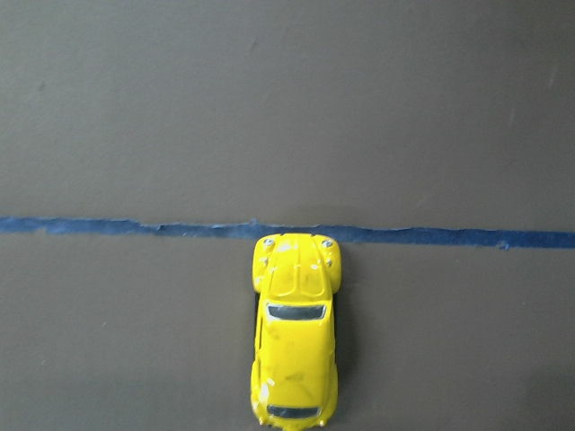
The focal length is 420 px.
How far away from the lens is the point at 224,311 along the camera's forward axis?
0.807 feet

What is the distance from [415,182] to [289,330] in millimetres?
113

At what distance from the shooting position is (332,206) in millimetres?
246

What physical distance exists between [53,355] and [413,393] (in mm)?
214

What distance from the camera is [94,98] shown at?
0.247m

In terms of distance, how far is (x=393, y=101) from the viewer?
0.803ft

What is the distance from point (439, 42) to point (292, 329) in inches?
7.26

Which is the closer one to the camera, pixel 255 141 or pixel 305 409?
pixel 305 409

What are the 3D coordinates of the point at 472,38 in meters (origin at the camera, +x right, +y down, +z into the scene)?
(0.108, -0.105, 0.244)

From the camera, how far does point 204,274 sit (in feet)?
0.809

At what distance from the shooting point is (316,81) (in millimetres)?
245

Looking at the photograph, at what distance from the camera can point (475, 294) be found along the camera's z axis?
0.244m

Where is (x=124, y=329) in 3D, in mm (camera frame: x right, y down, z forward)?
(-97, 66, 247)

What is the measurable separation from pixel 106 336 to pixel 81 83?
0.150m

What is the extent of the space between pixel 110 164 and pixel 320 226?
13.0 centimetres

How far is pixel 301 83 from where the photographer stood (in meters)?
0.245

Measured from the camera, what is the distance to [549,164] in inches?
9.60

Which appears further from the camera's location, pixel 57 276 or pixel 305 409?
pixel 57 276

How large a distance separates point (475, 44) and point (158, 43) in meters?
0.186

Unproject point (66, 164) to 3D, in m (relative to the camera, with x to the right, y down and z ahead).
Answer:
(-0.131, -0.032, 0.247)

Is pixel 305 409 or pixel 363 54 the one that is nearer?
pixel 305 409
